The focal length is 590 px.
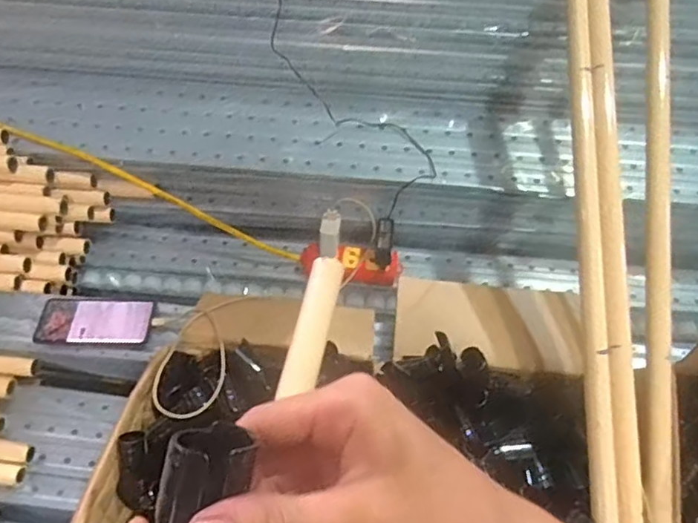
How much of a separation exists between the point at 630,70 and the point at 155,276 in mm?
833

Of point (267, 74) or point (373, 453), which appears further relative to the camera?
point (267, 74)

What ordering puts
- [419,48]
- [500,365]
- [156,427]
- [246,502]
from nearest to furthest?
1. [246,502]
2. [156,427]
3. [500,365]
4. [419,48]

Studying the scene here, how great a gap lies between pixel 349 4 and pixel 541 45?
11.45 inches

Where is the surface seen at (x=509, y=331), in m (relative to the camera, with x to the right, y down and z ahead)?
(0.221, 0.097, 0.810)

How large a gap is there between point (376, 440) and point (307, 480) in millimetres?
59

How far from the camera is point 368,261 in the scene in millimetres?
965

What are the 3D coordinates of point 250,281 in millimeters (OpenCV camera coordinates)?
(-169, 34, 1016)

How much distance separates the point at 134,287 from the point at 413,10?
0.642m

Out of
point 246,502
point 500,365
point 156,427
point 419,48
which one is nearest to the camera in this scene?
point 246,502

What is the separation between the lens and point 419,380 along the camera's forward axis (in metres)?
0.733

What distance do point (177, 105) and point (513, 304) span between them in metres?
0.621

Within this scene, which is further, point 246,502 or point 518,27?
point 518,27

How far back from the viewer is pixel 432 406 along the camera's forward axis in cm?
73.0

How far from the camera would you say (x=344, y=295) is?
102.0cm

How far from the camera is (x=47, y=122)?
0.973 metres

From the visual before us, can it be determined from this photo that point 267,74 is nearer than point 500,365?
No

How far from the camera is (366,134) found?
0.944m

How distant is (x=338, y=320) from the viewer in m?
0.911

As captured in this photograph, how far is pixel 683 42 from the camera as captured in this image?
0.871 metres

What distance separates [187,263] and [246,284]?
10.6 centimetres

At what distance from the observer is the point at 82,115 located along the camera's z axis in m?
0.966

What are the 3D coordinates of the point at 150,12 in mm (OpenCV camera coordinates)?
(-306, -385, 918)
